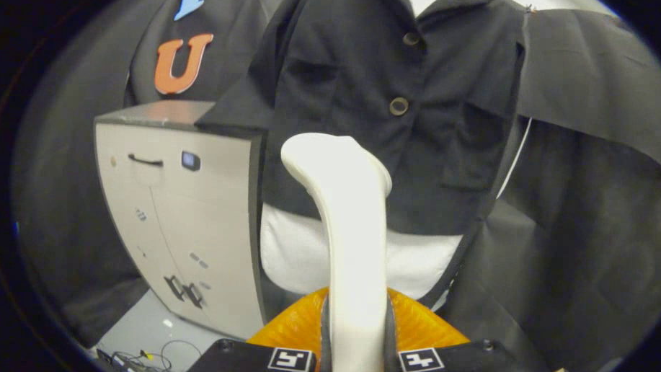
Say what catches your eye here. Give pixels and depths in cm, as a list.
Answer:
- garment steamer (346, 223): 11.8 cm
- white form (420, 262): 35.3 cm
- grey cabinet (183, 215): 40.9 cm
- jacket (391, 85): 28.0 cm

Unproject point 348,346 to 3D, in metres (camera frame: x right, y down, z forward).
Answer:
(0.005, 0.084, 0.082)

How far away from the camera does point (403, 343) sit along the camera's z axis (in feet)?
0.236

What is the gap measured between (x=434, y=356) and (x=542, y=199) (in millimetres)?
905

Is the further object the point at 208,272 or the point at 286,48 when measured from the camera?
the point at 208,272

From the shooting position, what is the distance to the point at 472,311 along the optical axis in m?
0.799

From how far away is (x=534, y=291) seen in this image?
0.496m

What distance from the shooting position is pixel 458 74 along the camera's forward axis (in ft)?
0.869

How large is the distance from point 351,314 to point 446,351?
5.0 centimetres

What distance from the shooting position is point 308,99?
0.282m

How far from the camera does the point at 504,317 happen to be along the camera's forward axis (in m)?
0.591

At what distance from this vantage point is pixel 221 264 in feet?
1.529

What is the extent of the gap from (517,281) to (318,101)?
0.972 meters

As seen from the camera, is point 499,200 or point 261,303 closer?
point 261,303

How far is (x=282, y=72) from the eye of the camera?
0.275m

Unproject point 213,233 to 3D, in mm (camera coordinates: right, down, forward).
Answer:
(-243, 105, 424)

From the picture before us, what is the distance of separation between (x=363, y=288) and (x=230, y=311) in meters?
0.693
